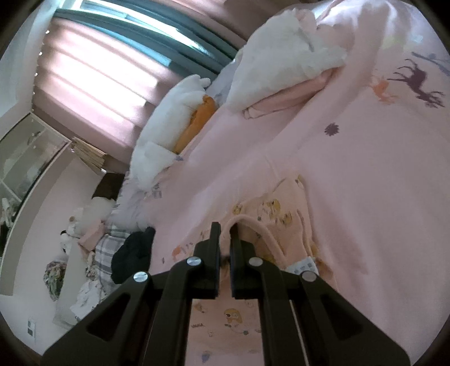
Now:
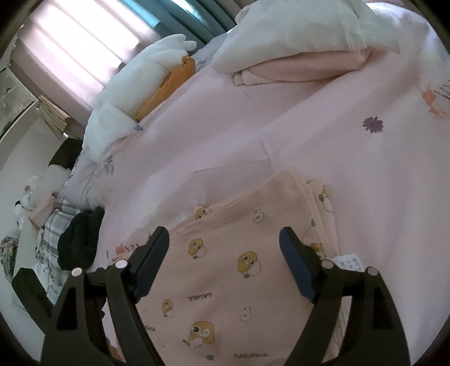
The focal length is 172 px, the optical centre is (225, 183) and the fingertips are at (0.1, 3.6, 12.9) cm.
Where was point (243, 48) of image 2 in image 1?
[244, 94]
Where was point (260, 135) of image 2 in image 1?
[264, 152]
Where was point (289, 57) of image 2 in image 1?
[275, 94]
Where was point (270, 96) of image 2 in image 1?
[271, 122]
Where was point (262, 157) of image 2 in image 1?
[267, 167]
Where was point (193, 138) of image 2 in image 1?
[225, 161]
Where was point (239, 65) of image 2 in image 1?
[245, 105]
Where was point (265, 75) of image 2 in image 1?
[263, 108]
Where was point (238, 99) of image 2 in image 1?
[250, 128]
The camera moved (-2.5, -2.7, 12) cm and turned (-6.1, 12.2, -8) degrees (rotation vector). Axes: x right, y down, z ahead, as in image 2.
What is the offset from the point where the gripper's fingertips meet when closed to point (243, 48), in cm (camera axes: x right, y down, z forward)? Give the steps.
Same point in image 1: (244, 94)
Lens distortion: too large to triangulate
Estimated depth ≈ 19.8 cm
Right of the camera ≈ 2.6 cm
Down from the camera ≈ -20.2 cm
Offset = (right, down, depth) - fingertips = (2.6, -20.2, 19.8) - (0.1, 3.6, 12.9) = (2.5, -23.8, 6.9) cm
Is that point where the fingertips would close? no
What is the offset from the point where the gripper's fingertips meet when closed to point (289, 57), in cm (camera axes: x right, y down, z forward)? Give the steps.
Same point in image 1: (275, 94)
Lens distortion: too large to triangulate
Estimated depth ≈ 17.6 cm
Right of the camera ≈ 8.7 cm
Down from the camera ≈ -17.2 cm
Offset = (right, down, depth) - fingertips = (8.7, -17.2, 17.6) - (0.1, 3.6, 12.9) = (8.6, -20.8, 4.7) cm
Is that point where the fingertips would close? no
